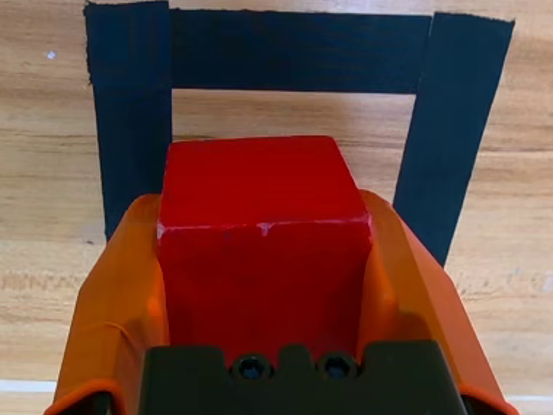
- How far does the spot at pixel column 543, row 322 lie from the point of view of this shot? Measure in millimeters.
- 195 millimeters
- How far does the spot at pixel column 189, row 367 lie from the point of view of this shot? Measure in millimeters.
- 72 millimeters
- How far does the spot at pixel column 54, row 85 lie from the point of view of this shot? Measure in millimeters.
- 139 millimeters
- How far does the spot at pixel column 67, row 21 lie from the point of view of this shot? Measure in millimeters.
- 131 millimeters
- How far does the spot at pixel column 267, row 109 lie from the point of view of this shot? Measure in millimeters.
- 148 millimeters
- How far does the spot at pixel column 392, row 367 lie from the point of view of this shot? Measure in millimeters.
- 74 millimeters
